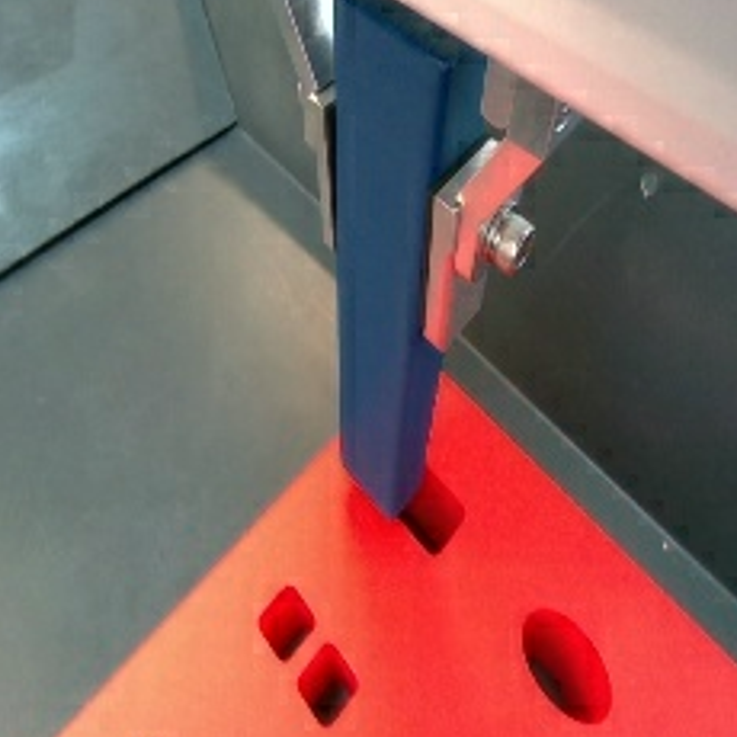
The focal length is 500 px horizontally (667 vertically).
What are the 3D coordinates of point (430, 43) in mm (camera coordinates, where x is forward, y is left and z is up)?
(101, -13, 50)

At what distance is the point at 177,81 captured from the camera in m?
0.418

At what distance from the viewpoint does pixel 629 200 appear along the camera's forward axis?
24.0 centimetres

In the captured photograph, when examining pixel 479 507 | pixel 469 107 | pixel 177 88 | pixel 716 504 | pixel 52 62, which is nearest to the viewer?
pixel 469 107

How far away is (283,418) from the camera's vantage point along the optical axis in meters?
0.305

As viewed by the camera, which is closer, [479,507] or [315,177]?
[479,507]

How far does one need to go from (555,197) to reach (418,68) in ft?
0.613

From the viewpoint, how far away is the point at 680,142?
6.5 centimetres

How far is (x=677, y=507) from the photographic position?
263 mm

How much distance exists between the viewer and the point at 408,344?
5.91 inches

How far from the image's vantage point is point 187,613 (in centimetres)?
20.4

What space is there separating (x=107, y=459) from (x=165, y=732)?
146 millimetres

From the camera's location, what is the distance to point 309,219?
1.274ft

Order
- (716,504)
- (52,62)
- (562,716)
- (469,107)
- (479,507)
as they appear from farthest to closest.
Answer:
(52,62) > (716,504) > (479,507) > (562,716) > (469,107)

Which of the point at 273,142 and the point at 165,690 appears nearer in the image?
the point at 165,690

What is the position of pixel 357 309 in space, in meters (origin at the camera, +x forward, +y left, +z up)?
(0.158, 0.004, 0.014)

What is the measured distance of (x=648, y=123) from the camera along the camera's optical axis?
0.066 metres

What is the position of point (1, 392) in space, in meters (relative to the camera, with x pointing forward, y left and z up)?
(0.313, 0.231, -0.011)

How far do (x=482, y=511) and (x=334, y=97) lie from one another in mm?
153

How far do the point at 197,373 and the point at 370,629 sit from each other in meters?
0.180

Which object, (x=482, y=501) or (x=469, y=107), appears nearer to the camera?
(x=469, y=107)

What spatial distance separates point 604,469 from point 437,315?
19.9cm

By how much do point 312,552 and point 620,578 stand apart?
132mm
